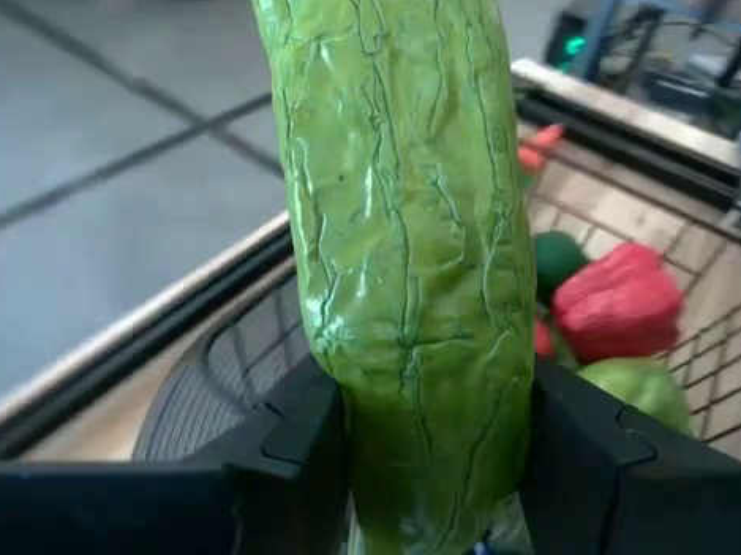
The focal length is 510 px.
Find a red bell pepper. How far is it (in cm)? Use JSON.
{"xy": [618, 302], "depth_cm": 30.8}
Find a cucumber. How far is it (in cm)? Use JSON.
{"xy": [387, 54], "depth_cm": 7.9}
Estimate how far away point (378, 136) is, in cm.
7.9
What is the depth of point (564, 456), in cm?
7.2
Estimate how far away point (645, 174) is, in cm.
59.6
